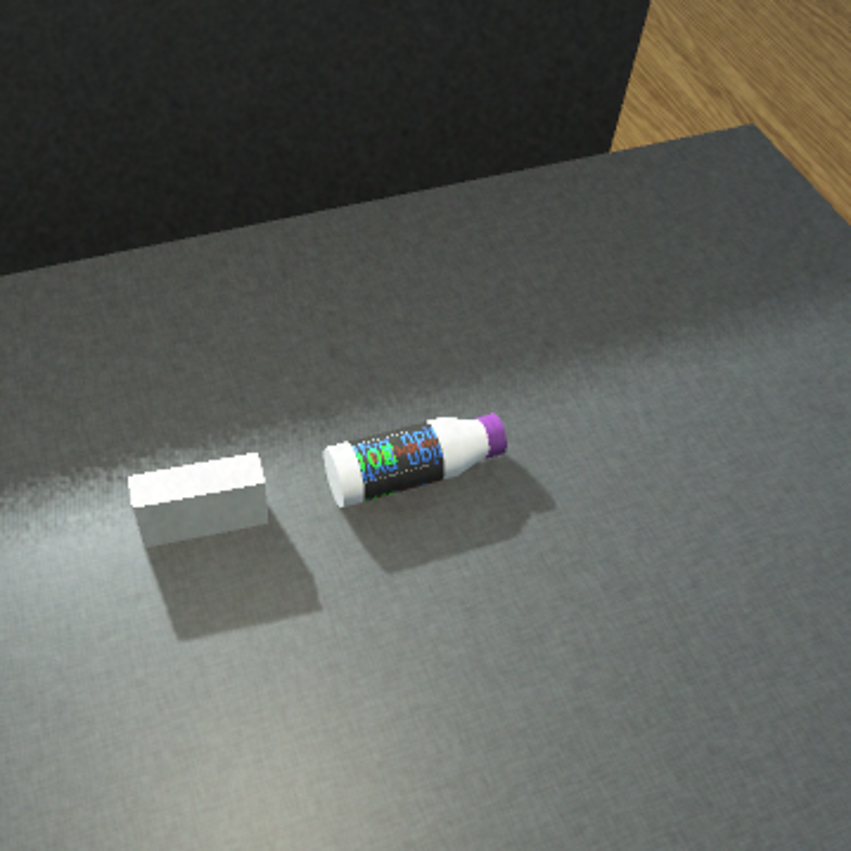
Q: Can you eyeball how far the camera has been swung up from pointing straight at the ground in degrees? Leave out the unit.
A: 39
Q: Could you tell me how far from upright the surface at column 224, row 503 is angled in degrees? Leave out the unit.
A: 1
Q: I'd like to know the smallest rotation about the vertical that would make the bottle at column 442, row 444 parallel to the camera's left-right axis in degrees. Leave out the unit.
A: 22
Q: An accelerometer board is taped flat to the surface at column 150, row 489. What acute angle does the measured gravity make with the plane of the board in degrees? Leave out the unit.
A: 89
